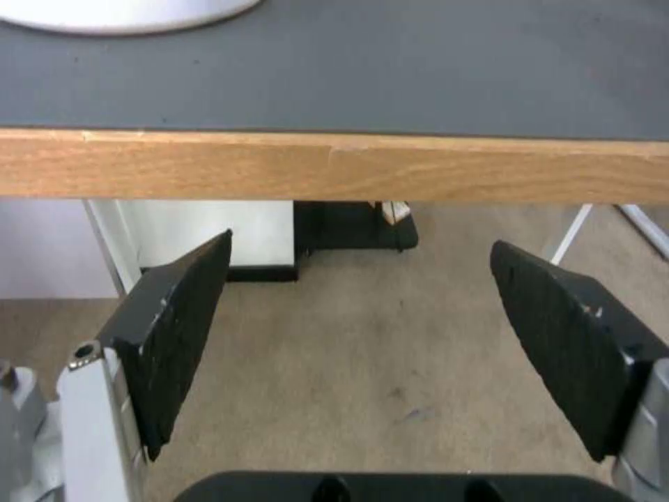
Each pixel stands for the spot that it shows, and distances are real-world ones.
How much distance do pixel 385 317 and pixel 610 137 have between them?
35.80 inches

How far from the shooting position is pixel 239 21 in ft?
0.690

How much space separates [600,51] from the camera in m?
0.226

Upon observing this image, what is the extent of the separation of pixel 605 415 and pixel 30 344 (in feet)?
4.086

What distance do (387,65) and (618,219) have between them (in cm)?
171.6

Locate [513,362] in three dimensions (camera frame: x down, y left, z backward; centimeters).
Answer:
(23.4, -52.3, -97.4)

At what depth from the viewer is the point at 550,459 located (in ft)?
2.682

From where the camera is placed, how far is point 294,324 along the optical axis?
101.2cm

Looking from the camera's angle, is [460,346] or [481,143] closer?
[481,143]

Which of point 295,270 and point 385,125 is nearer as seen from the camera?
point 385,125

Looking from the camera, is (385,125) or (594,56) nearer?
(385,125)

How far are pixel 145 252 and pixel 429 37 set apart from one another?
1.030m

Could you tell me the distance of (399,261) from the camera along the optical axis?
1184 mm

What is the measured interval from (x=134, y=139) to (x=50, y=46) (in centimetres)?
8.7

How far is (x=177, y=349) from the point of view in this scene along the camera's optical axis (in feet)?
0.306

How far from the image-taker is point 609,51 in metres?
0.227

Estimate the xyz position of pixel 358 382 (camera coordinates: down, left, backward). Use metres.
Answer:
(0.256, -0.072, -0.910)

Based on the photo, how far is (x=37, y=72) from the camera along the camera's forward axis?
152 mm

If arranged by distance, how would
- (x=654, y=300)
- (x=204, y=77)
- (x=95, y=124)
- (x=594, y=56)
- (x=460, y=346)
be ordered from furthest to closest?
1. (x=654, y=300)
2. (x=460, y=346)
3. (x=594, y=56)
4. (x=204, y=77)
5. (x=95, y=124)

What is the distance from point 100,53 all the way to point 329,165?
0.127 meters

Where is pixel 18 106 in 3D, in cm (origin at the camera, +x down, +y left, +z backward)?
(-4.4, 12.5, -13.5)

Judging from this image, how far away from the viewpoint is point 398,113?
0.504 feet

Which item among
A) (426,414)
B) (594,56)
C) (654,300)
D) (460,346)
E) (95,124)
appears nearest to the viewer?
(95,124)
